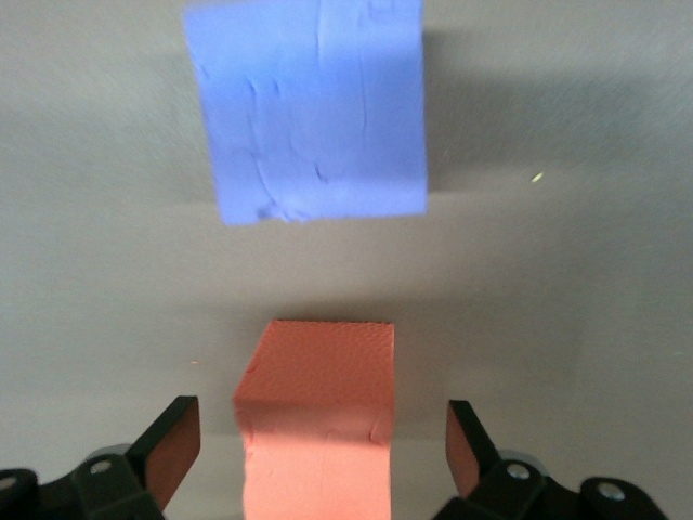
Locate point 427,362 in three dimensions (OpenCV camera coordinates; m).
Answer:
(0.037, 0.047, 0.202)

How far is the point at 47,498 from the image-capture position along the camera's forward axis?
0.10 meters

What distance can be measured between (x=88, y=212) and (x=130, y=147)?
3.8 cm

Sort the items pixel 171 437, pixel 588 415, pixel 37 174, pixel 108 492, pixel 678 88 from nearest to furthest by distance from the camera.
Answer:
pixel 108 492, pixel 171 437, pixel 678 88, pixel 37 174, pixel 588 415

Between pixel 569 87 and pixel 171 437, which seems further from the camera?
pixel 569 87

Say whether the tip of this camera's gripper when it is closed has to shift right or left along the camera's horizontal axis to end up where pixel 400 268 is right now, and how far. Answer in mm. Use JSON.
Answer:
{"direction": "right", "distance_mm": 33}

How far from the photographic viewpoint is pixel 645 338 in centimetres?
19.0

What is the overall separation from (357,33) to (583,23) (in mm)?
97

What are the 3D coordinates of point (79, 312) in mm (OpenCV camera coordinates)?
(-134, 24, 207)

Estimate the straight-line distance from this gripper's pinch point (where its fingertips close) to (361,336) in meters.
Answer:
0.04

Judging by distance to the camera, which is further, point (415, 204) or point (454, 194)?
point (454, 194)

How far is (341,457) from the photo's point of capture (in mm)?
147

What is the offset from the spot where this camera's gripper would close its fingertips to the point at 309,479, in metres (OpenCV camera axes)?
(-0.004, 0.015, -0.013)

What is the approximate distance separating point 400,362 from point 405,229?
0.07m

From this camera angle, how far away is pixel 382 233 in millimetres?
182

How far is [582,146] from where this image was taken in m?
0.16

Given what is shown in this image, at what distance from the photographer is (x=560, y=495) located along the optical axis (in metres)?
0.10

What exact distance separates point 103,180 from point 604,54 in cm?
20.8

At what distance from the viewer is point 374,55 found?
10.7 cm

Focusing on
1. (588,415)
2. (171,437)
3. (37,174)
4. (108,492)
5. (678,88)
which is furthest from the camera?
(588,415)

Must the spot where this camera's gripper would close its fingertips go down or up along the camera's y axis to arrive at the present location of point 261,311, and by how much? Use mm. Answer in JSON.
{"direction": "up", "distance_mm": 40}

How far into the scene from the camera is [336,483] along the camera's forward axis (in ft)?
0.49

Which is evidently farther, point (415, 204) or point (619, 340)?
point (619, 340)

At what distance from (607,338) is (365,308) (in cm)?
11.2

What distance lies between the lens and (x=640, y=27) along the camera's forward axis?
0.489ft

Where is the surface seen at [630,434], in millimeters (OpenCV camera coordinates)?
(141, 85, 208)

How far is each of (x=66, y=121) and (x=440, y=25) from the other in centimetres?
15.6
